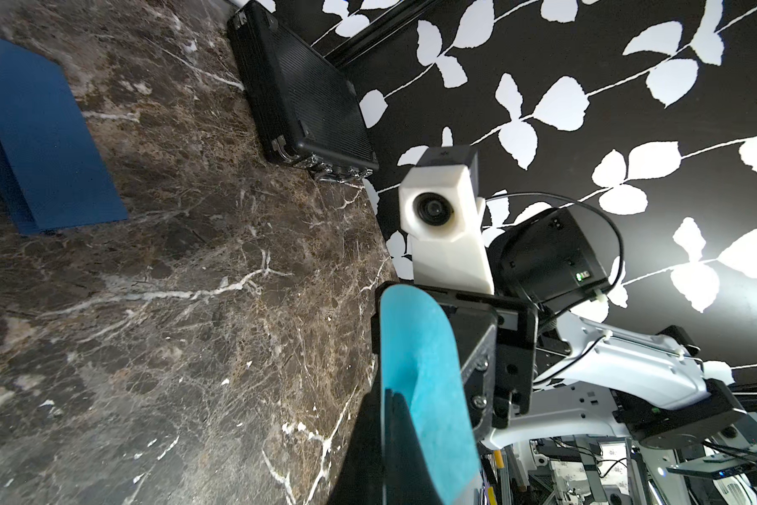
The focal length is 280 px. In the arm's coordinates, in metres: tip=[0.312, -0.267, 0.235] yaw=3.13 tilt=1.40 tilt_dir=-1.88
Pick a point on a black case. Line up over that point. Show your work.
Black case: at (307, 114)
Where the gripper would land: (85, 462)
Gap right in the picture ≈ 0.004 m
Gap up in the picture ≈ 0.391 m
Picture right, in the arm's axes = (cos(yaw), sin(yaw)) = (cos(3.13), sin(3.13)) = (-1.000, 0.012)
Picture up, in the arm's axes = (-sin(yaw), cos(yaw)) = (-0.012, -1.000)
Move = gap right × picture right + gap up × picture up = 0.004 × (-1.000, 0.012) + 0.391 × (-0.012, -1.000) = (-0.009, -0.391) m
New position = tip + move = (0.312, -0.267) + (-0.009, -0.391) = (0.303, -0.658) m
Distance to move = √((-0.009)² + (-0.391)²) = 0.391 m
Lined up already (within 0.02 m)? 0.391 ≥ 0.02, so no
